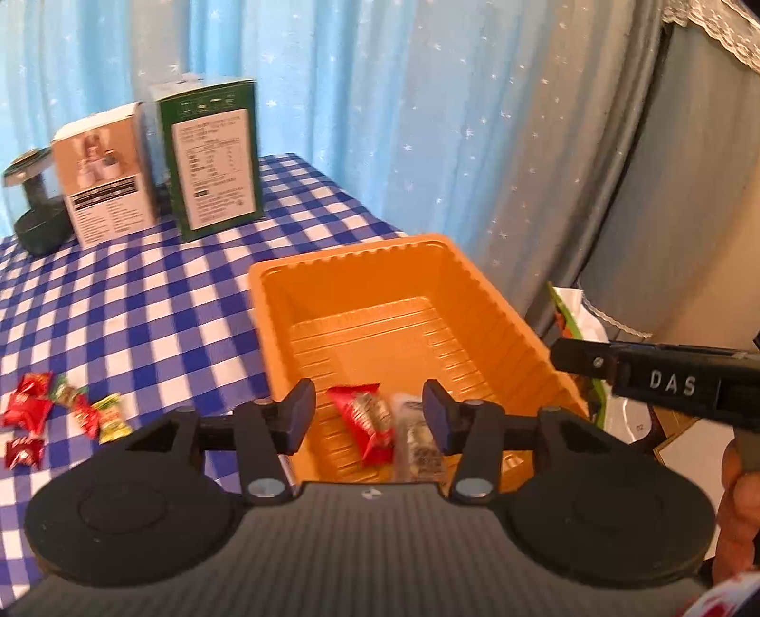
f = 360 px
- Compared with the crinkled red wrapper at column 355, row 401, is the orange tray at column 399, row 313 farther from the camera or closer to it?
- farther
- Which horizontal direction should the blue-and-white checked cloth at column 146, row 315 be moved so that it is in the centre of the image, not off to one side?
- right
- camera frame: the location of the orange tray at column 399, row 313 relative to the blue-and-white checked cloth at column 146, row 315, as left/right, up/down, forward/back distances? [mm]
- right: 279mm, then up: 3mm, then forward: 40mm
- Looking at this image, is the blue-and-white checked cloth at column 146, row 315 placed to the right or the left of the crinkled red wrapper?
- left
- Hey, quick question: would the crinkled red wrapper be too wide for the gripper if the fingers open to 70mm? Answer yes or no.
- no
